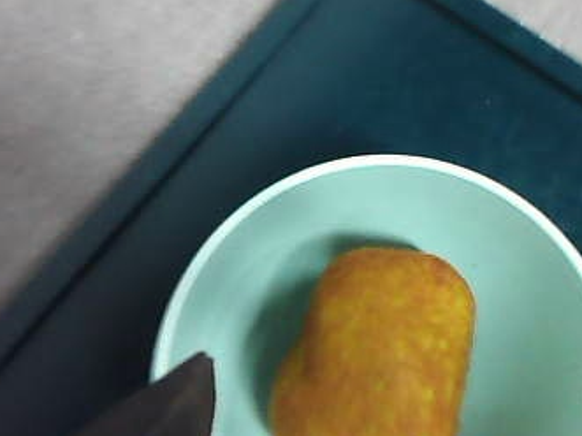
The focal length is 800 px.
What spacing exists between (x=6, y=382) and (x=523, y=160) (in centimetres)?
18.4

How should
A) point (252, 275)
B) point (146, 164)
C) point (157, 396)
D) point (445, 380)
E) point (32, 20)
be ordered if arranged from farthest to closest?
point (32, 20), point (146, 164), point (252, 275), point (445, 380), point (157, 396)

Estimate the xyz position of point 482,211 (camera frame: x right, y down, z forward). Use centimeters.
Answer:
(5.7, -0.2, 23.2)

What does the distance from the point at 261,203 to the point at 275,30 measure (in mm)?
104

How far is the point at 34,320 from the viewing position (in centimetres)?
26.6

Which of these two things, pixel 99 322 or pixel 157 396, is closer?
pixel 157 396

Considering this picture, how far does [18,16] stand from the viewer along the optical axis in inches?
11.96

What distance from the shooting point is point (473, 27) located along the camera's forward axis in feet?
0.983

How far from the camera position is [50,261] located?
0.272 meters

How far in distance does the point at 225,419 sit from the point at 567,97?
6.58 inches

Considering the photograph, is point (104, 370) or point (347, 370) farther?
point (104, 370)

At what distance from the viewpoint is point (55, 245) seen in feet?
0.908

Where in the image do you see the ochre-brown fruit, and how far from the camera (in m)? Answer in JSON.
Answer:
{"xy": [373, 370], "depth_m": 0.211}

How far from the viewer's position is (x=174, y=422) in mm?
108

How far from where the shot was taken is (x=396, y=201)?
0.241 m

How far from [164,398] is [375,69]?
0.207 meters

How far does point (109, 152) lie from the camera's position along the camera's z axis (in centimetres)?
28.7

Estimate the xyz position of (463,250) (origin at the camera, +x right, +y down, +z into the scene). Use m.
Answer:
(0.054, 0.010, 0.246)

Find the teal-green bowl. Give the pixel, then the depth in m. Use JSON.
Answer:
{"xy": [544, 340], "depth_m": 0.230}
